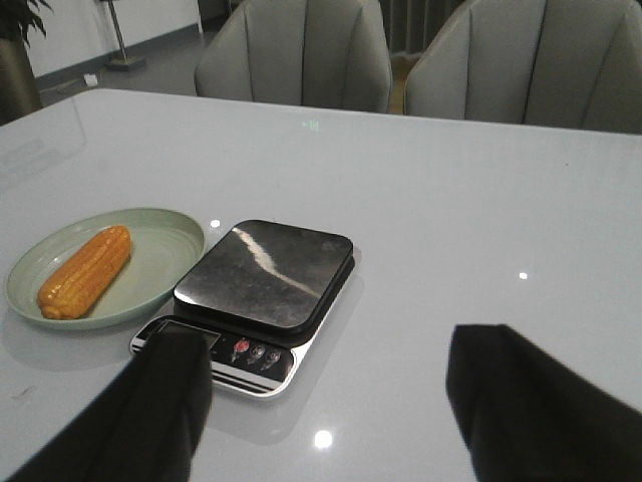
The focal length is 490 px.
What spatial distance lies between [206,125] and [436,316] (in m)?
0.62

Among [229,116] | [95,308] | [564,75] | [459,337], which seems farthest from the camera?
[564,75]

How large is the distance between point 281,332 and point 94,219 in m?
0.31

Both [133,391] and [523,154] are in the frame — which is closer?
[133,391]

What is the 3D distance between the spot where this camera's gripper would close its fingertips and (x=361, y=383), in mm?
298

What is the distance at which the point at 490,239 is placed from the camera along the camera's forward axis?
56.3 centimetres

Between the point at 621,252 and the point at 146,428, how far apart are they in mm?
568

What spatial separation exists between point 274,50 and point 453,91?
458 millimetres

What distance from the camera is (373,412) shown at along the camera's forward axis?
0.38 metres

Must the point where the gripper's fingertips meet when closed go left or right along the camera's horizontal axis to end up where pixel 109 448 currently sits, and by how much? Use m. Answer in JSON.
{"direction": "left", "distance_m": 0.034}

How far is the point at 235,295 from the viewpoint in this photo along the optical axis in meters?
0.44

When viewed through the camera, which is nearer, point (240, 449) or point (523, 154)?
point (240, 449)

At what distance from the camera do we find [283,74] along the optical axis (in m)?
1.26

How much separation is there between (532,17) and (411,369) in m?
0.93

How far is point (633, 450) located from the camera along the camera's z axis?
69 millimetres

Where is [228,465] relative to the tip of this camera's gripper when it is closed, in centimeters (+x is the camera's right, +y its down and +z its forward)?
(-6.5, 13.2, 22.9)

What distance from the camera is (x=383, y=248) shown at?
55.6cm

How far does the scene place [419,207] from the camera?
24.82 inches

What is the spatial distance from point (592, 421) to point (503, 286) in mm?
441

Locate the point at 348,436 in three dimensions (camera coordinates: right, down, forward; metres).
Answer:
(0.022, 0.150, 0.360)

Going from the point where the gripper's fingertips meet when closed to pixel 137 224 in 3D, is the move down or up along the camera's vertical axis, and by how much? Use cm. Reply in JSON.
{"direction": "up", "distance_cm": 3.8}

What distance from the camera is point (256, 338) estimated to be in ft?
1.34

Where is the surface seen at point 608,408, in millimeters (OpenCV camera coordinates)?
(47, 29, 80)

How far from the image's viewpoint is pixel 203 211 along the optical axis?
64.6 centimetres

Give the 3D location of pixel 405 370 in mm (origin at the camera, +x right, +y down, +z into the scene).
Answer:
(72, 116, 408)

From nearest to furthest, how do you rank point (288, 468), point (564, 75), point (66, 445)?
point (66, 445) < point (288, 468) < point (564, 75)

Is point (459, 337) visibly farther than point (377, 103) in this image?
No
